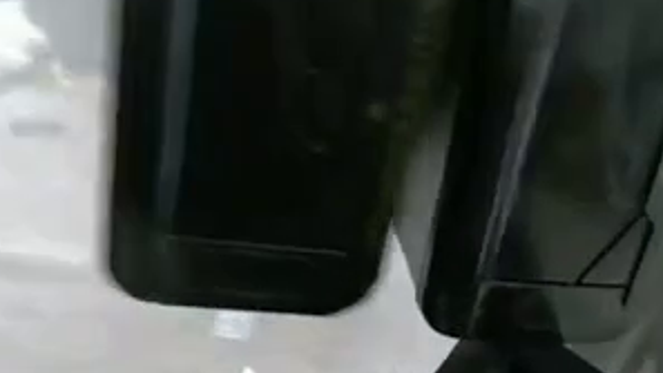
Input: For the surface at (184, 79) and the surface at (41, 228), whose distance to the camera is larger?
Output: The surface at (41, 228)
Input: Depth of the surface at (358, 99) from the viewer? No need to be exact.
Output: 3 in
Input: Where along the depth axis is the surface at (628, 278), counting from the camera? No need to be exact.
Output: 3 in
